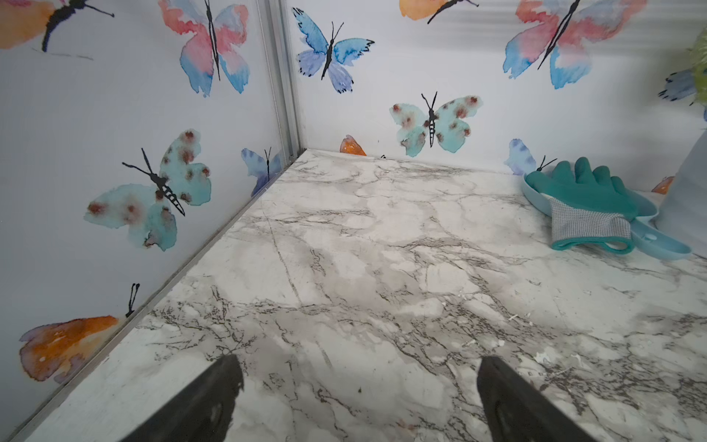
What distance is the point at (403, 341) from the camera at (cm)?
21.1 centimeters
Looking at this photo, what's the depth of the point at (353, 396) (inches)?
7.1 inches
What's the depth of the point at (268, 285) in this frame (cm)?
25.3 centimeters
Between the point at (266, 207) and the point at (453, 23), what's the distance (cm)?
36.4 centimeters
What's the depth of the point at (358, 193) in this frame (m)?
0.375 meters
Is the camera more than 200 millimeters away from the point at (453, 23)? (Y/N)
Y
